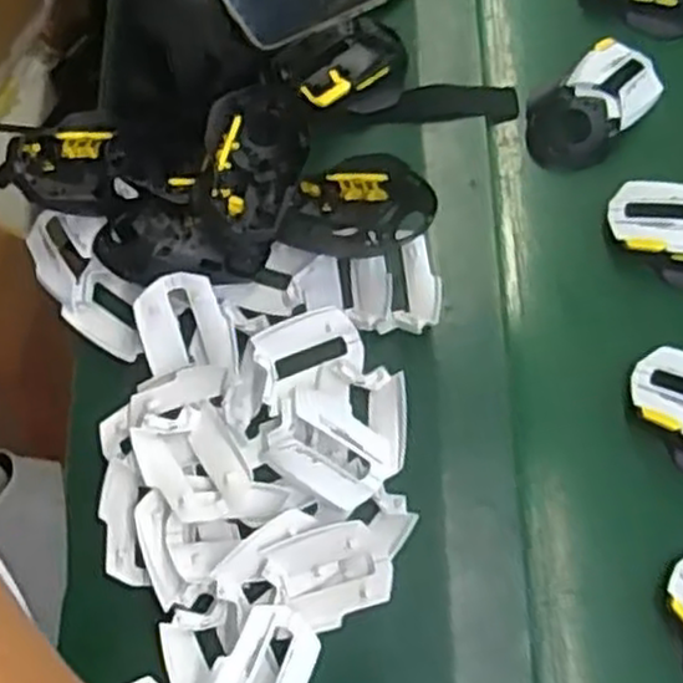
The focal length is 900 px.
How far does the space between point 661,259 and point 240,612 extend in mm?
381

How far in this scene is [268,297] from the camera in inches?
25.29

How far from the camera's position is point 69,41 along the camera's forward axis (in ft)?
3.265

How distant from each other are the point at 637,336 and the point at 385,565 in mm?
239

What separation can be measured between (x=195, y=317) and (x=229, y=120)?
13.8 cm

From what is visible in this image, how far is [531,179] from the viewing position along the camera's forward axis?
68.4cm

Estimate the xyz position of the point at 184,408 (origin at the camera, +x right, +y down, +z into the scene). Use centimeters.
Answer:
(-10.4, 4.4, 59.7)

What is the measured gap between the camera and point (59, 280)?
628 millimetres

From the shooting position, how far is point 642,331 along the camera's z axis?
64.1 centimetres

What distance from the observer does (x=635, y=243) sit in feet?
2.124

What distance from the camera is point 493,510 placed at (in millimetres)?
615

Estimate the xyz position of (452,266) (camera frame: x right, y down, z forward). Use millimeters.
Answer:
(79, -54, 645)

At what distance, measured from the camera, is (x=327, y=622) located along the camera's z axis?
572 millimetres

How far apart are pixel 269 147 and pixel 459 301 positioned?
0.581 ft

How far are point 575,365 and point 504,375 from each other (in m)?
0.049

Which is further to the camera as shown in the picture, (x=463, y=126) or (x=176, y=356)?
(x=463, y=126)

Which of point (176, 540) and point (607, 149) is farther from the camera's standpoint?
point (607, 149)

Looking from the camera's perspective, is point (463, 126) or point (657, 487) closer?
point (657, 487)

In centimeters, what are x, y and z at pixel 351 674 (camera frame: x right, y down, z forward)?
(0.5, 20.3, 56.7)

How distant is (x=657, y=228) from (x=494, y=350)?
144 millimetres

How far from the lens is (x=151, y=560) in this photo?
0.569 m
